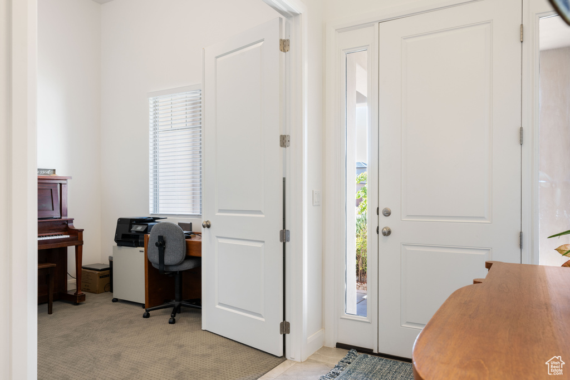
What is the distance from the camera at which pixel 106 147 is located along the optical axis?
4723mm

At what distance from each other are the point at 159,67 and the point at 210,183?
6.65 ft

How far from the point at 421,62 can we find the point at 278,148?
104 centimetres

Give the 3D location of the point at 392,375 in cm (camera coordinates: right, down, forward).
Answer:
(61, 106, 222)

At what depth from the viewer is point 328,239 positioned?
2.70 m

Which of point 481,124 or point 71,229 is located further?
point 71,229

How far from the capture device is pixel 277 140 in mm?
2535

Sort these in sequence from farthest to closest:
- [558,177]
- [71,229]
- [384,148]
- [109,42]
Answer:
[109,42] > [71,229] > [384,148] > [558,177]

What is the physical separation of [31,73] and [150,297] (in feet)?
9.22

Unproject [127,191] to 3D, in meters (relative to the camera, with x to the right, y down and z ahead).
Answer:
(-1.84, 0.01, 4.54)

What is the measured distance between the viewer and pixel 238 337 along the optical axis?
2.77 metres

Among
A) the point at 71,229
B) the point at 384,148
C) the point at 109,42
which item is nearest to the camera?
the point at 384,148

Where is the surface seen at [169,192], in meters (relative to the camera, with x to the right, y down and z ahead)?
(-1.27, 0.03, 4.25)

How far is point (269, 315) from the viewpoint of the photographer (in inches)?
101

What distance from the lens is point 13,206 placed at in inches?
42.2

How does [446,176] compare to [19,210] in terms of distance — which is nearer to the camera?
[19,210]

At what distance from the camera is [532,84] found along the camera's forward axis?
84.4 inches

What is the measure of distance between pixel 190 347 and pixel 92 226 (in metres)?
2.66

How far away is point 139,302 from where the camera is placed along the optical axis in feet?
12.2

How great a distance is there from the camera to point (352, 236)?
8.78 feet

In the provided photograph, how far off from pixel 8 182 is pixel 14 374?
0.53m

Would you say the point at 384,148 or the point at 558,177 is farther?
the point at 384,148

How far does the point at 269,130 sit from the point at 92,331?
212cm
